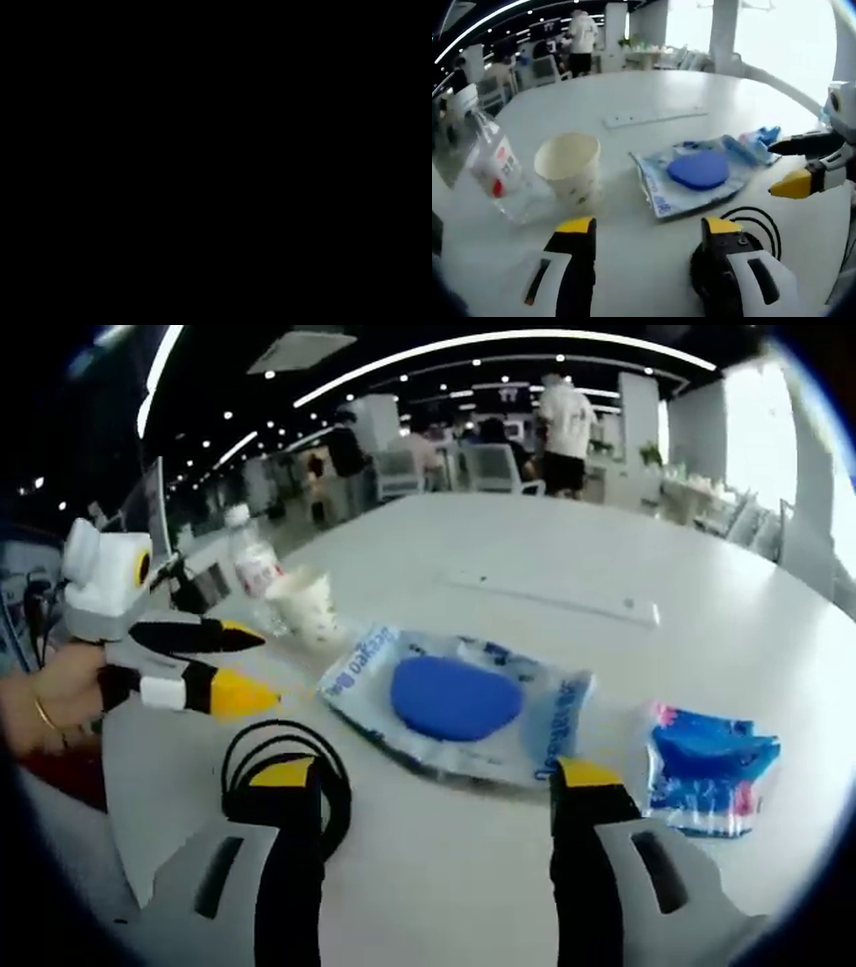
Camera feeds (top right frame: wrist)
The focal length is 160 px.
The distance separating the surface at x=584, y=115 and the surface at x=699, y=184 is roughly 31.9 centimetres.
The surface at x=655, y=176 lies at a distance from the table located at x=648, y=92 of about 38.4 centimetres.
The surface at x=584, y=115 sits 36.9 centimetres from the camera.
The depth of the table located at x=648, y=92 minus the depth of the surface at x=648, y=114 comes out to 13.1 centimetres.
Of the two, the surface at x=655, y=176 and the surface at x=721, y=46, the one nearest the camera is the surface at x=655, y=176.
Relative to the camera, the surface at x=541, y=183 sits at a depth of 20.3 centimetres.
